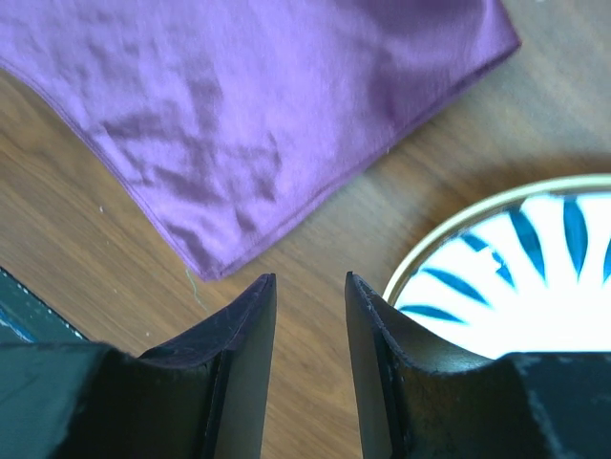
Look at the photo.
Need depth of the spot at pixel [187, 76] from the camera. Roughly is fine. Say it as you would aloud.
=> Twenty-three centimetres.
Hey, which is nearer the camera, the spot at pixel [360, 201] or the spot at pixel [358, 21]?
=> The spot at pixel [358, 21].
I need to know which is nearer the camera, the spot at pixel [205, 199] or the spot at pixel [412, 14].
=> The spot at pixel [412, 14].
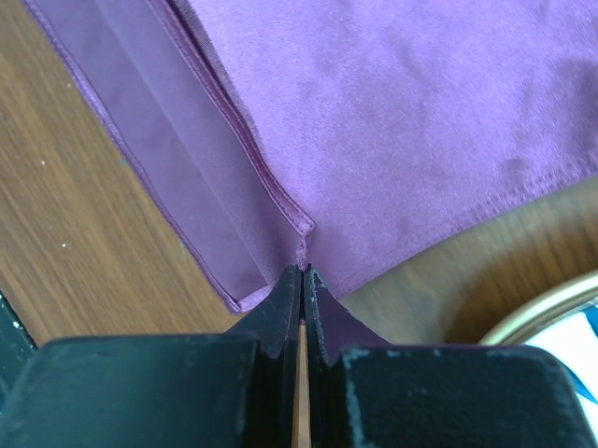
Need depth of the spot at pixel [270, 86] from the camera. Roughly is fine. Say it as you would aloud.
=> Sixteen centimetres.
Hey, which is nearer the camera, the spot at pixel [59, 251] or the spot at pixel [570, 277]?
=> The spot at pixel [570, 277].
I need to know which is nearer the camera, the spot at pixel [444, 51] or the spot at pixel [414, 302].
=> The spot at pixel [444, 51].
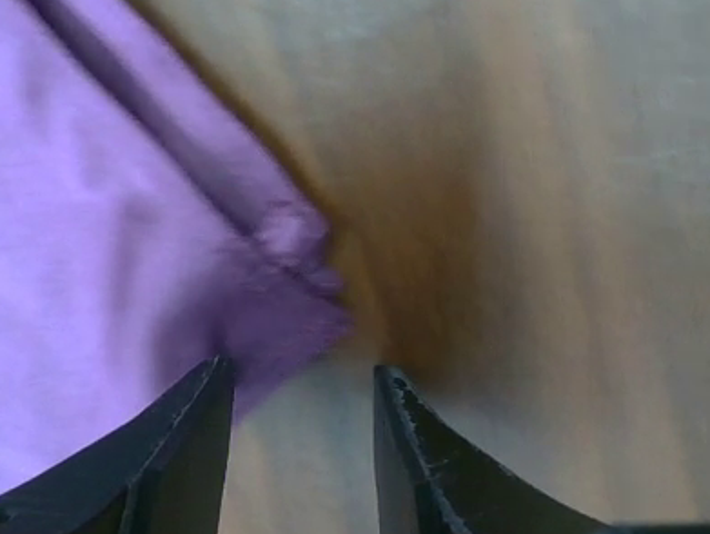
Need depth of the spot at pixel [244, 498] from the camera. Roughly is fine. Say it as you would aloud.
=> Seventeen centimetres.
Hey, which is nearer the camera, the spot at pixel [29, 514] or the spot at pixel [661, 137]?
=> The spot at pixel [29, 514].
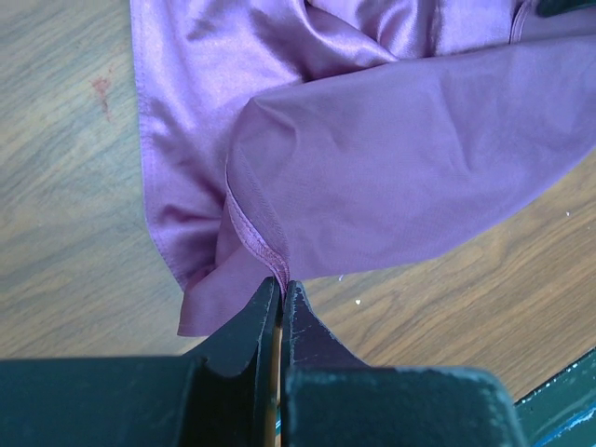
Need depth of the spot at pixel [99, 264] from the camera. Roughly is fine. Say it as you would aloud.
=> Twenty-three centimetres.
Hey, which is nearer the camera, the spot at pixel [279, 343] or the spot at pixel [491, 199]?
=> The spot at pixel [279, 343].
